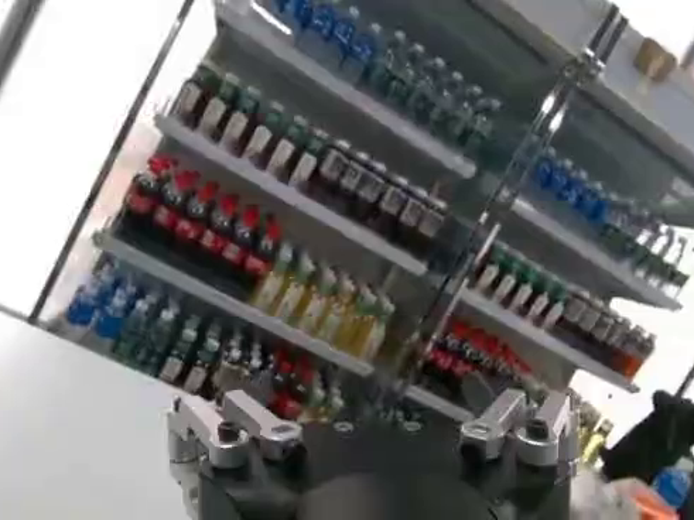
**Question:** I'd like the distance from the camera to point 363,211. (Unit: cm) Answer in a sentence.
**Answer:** The z-distance from the camera to point 363,211 is 145.5 centimetres.

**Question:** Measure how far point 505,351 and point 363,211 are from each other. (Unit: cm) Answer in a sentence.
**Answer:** The estimated distance from point 363,211 to point 505,351 is 71.8 centimetres.

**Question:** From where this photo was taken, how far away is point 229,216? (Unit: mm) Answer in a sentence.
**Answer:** The camera sees point 229,216 at a depth of 1344 millimetres.

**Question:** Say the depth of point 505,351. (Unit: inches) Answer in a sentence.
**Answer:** Measured from the camera, point 505,351 is 64.8 inches away.

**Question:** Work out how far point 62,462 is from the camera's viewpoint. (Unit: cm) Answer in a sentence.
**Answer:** Seen from the camera, point 62,462 lies at a depth of 39.1 centimetres.

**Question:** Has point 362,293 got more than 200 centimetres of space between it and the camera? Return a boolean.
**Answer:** false

